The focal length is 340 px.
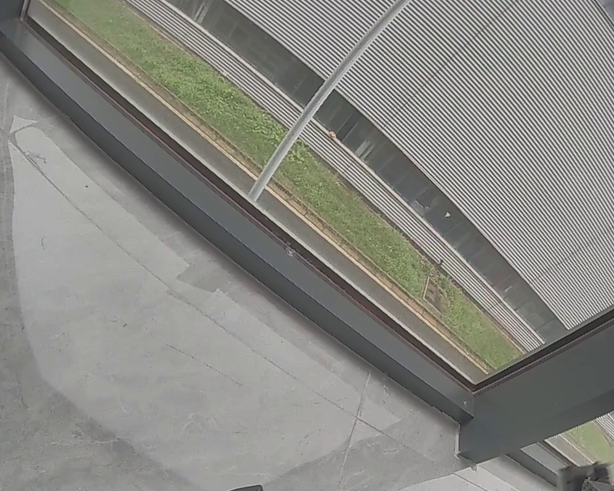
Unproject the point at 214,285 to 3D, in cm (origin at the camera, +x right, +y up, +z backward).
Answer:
(-14.1, -5.7, -52.7)

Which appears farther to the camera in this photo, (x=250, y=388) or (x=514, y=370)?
(x=514, y=370)

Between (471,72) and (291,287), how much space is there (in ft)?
1.43

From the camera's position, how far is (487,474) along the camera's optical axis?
0.52 m

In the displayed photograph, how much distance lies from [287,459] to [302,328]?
0.707 feet

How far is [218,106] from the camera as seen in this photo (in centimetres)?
58.3

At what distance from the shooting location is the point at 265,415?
0.43 metres

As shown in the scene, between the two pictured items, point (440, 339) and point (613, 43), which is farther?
point (440, 339)

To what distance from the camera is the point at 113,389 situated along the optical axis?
361mm

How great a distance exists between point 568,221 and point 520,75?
0.838 feet

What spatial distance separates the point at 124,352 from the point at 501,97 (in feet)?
2.03

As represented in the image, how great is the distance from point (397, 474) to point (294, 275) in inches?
14.52

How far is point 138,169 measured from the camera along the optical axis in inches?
21.99

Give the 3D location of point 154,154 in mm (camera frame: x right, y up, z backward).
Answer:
(-255, 154, -570)

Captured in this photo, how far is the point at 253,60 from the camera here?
1.806ft

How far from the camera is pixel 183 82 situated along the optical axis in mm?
601

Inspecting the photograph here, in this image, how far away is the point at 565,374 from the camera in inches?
17.07

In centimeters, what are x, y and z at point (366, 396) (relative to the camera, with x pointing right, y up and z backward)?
(9.1, -25.3, -52.6)

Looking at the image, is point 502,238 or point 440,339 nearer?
point 502,238

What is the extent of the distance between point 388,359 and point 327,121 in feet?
1.37

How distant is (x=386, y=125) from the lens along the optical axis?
0.53m
